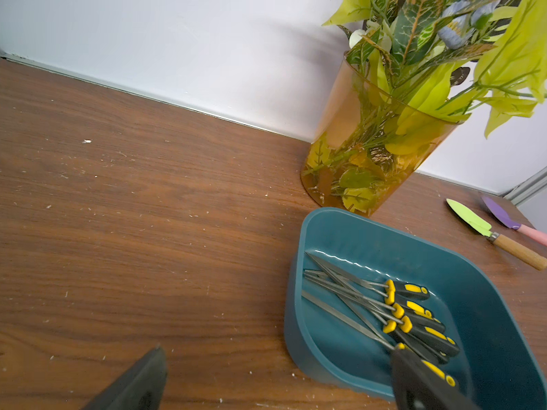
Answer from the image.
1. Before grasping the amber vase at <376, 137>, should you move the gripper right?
yes
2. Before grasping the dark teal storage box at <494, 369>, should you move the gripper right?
yes
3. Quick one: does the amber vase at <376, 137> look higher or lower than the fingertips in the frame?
higher
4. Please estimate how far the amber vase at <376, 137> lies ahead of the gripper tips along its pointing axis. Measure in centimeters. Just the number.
23.6
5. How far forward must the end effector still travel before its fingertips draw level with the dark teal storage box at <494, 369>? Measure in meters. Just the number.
0.086
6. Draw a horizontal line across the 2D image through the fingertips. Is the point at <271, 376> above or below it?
below
